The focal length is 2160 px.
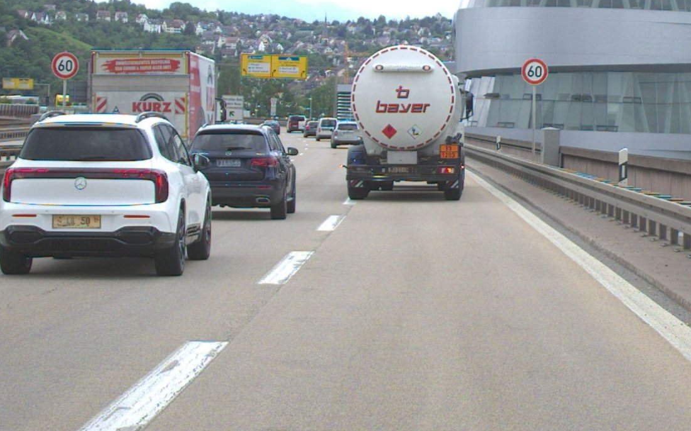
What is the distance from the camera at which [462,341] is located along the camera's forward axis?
15.7 meters

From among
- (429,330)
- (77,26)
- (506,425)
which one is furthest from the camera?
(77,26)

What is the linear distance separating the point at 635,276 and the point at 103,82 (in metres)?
33.3

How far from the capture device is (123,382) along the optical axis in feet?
43.1

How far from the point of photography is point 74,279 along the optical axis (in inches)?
859

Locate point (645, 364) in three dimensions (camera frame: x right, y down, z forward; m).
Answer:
(1.99, 0.99, 14.31)

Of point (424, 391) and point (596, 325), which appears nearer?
point (424, 391)

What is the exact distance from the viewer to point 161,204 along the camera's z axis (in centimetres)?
2078

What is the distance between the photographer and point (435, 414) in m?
11.8

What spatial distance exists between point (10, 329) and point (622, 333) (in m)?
4.66

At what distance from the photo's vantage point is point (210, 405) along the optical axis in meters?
12.0

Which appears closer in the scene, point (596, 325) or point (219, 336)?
point (219, 336)

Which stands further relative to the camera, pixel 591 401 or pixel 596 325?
pixel 596 325

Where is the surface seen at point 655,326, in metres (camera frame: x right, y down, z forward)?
(2.48, 0.89, 17.20)

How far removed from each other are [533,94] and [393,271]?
37305mm

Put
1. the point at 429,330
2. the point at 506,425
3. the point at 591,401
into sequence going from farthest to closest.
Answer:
the point at 429,330 → the point at 591,401 → the point at 506,425

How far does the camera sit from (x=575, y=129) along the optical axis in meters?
62.0

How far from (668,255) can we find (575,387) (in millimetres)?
13132

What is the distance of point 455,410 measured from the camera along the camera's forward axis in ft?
39.0

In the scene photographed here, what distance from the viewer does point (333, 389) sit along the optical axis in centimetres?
1291

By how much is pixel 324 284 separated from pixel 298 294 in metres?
1.19

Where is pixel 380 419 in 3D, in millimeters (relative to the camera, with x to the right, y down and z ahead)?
(189, 1078, 11534)

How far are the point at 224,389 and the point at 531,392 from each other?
1.81 metres
